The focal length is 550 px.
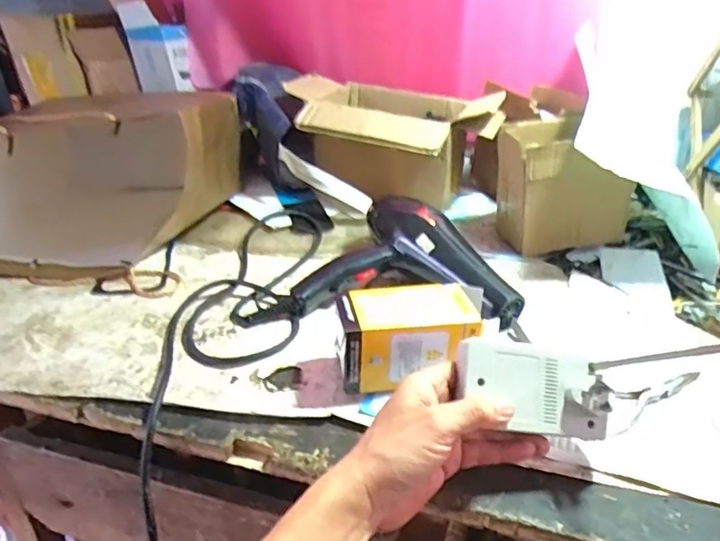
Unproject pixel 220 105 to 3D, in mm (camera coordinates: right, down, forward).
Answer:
(-199, -236, 799)

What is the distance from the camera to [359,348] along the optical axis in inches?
17.90

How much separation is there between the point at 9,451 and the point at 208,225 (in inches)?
14.27

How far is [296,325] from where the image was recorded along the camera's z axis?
1.914 ft

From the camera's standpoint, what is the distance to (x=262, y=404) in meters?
0.474

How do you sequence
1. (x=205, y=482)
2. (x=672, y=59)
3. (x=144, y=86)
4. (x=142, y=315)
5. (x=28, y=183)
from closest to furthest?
1. (x=205, y=482)
2. (x=142, y=315)
3. (x=28, y=183)
4. (x=672, y=59)
5. (x=144, y=86)

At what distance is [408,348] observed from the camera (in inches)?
18.37

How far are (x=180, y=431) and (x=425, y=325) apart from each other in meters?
0.217

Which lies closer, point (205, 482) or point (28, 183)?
point (205, 482)

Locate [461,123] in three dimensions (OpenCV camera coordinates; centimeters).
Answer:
(13.9, -20.1, 74.0)

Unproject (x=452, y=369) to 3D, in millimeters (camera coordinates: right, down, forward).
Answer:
(71, 76, 416)

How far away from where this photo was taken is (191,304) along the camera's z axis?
601 millimetres

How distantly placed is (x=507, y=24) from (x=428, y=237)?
437mm

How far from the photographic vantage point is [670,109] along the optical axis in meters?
0.823

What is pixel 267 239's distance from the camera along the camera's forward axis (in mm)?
746

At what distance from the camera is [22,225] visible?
72.8cm

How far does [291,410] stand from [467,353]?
0.164 metres

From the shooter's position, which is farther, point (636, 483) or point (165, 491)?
point (165, 491)

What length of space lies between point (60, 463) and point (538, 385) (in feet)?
1.446

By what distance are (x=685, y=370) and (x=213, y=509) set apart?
45.1cm

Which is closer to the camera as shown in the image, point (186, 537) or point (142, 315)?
point (186, 537)

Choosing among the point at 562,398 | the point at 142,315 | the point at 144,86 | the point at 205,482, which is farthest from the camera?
the point at 144,86

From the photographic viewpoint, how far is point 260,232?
76.1 cm
